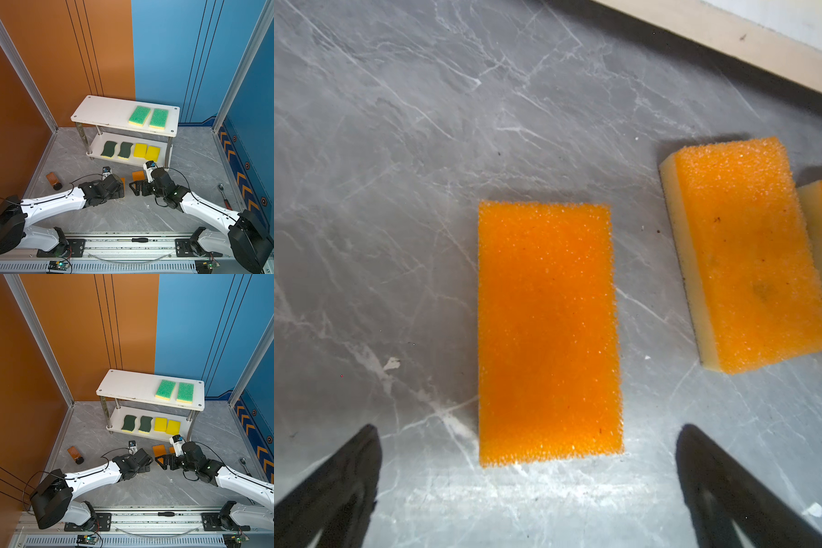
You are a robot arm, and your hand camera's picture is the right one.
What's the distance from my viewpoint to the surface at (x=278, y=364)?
14 centimetres
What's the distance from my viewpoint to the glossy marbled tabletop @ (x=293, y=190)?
15 centimetres
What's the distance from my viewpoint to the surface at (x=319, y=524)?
6 centimetres
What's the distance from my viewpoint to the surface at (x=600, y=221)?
16 centimetres
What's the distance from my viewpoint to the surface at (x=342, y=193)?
15 centimetres
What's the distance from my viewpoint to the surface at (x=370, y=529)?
14 centimetres
